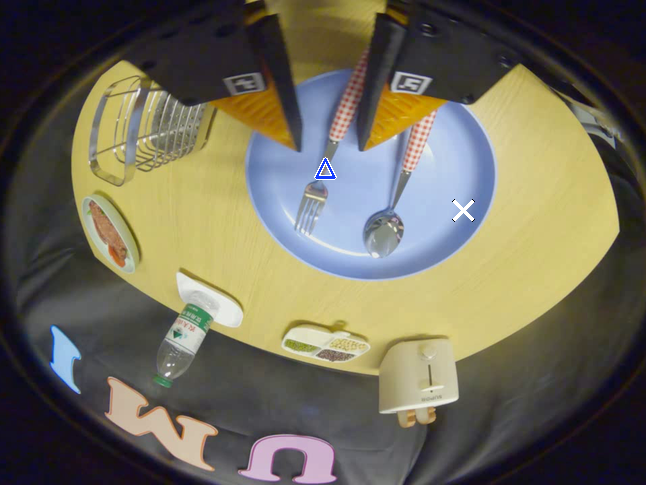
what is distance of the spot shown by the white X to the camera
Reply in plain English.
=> The distance between the lens and the spot shown by the white X is 179 mm.
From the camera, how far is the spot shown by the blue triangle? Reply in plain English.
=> In this image, the depth of the spot shown by the blue triangle is roughly 180 mm.
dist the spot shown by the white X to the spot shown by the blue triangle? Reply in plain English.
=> Measured in 3D, the distance from the spot shown by the white X to the spot shown by the blue triangle is 138 mm.
